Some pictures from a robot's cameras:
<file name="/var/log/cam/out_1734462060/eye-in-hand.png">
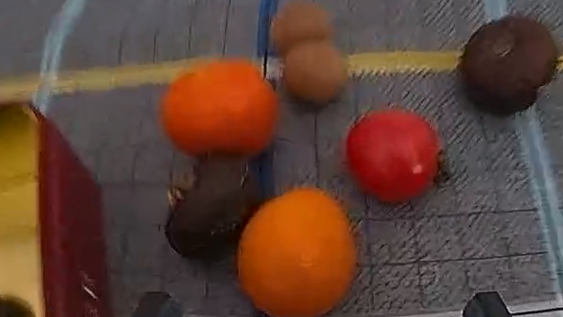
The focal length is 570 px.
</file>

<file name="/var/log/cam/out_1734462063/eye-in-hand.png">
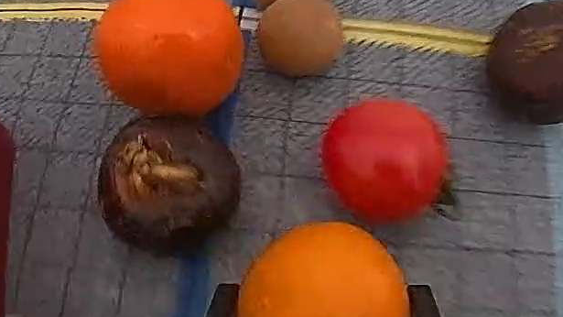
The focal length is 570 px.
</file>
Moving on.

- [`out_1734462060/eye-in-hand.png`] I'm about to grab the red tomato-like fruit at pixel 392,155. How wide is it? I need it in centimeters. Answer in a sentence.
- I'd estimate 3.3 cm.
